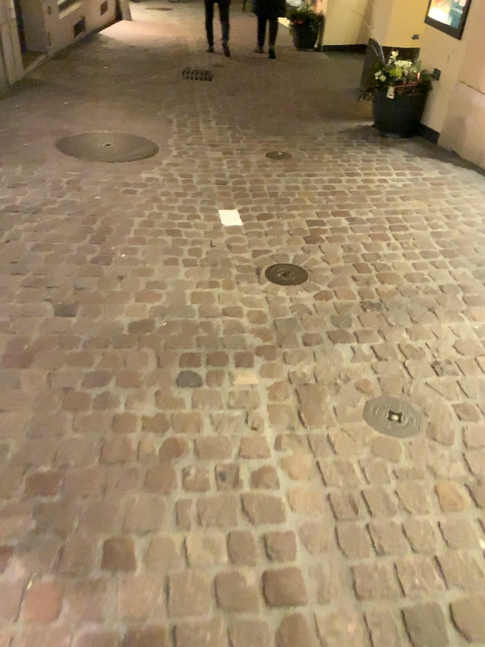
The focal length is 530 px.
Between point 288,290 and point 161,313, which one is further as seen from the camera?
point 288,290

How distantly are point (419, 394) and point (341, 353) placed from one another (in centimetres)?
32

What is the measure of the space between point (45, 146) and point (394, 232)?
2.50 metres

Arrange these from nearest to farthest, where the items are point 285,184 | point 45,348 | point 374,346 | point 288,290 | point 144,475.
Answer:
point 144,475
point 45,348
point 374,346
point 288,290
point 285,184

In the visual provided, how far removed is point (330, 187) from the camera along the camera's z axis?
347 cm

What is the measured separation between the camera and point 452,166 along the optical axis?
397 centimetres

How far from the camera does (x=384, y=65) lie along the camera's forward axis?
14.6 ft

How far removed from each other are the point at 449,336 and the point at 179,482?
1.26 metres

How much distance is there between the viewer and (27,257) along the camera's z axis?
2.46m

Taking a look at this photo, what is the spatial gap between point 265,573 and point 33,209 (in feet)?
7.65

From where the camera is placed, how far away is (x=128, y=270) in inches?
95.8

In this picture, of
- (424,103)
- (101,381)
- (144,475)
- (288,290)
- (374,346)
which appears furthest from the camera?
(424,103)

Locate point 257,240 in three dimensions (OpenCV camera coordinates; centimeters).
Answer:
(8, -40, 279)

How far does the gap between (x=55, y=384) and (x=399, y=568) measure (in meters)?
1.18

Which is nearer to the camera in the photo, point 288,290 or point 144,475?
point 144,475

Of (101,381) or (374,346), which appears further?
(374,346)

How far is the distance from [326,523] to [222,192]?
2.35m

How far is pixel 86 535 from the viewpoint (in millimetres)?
1325

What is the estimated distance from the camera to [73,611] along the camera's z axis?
1.18 metres

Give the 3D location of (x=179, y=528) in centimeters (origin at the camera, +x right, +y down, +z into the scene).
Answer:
(-16, 54, 136)

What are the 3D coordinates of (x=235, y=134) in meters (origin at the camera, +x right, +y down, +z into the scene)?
(-0.06, -1.53, 4.48)

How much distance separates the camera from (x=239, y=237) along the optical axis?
2.80m

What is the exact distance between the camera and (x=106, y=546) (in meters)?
1.31
